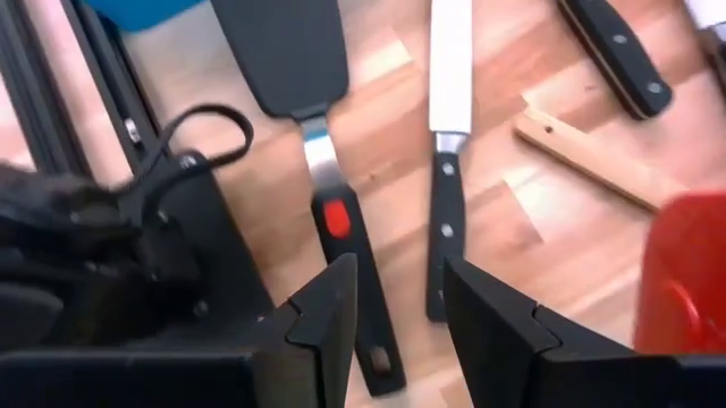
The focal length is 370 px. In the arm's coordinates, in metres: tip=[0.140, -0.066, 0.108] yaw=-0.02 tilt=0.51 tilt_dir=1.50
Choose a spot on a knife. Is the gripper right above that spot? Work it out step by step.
Knife: at (452, 60)
Going straight down, the gripper lands at: (379, 269)
Error right in the picture ≈ 0.048 m
Error up in the picture ≈ 0.133 m
Picture right, in the arm's axes = (cos(yaw), sin(yaw)) = (cos(-0.02), sin(-0.02)) = (1.000, -0.020)
Picture up, in the arm's axes = (-sin(yaw), cos(yaw)) = (0.020, 1.000)
Move = error right · picture right + error up · picture up = 0.048 · (1.000, -0.020) + 0.133 · (0.020, 1.000) = (0.051, 0.132) m
Goal = tip + move = (0.140, -0.066) + (0.051, 0.132) = (0.191, 0.066) m
Distance to move = √(0.051² + 0.132²) = 0.142 m
Lined up (within 0.02 m)? 0.142 ≥ 0.02, so no
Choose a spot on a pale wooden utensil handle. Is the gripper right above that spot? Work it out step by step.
Pale wooden utensil handle: at (647, 186)
Going straight down, the gripper lands at: (379, 269)
Error right in the picture ≈ 0.166 m
Error up in the picture ≈ 0.050 m
Picture right, in the arm's axes = (cos(yaw), sin(yaw)) = (cos(-0.02), sin(-0.02)) = (1.000, -0.020)
Picture up, in the arm's axes = (-sin(yaw), cos(yaw)) = (0.020, 1.000)
Move = error right · picture right + error up · picture up = 0.166 · (1.000, -0.020) + 0.050 · (0.020, 1.000) = (0.167, 0.047) m
Goal = tip + move = (0.140, -0.066) + (0.167, 0.047) = (0.307, -0.019) m
Distance to move = √(0.167² + 0.047²) = 0.173 m
Lined up (within 0.02 m)? 0.173 ≥ 0.02, so no
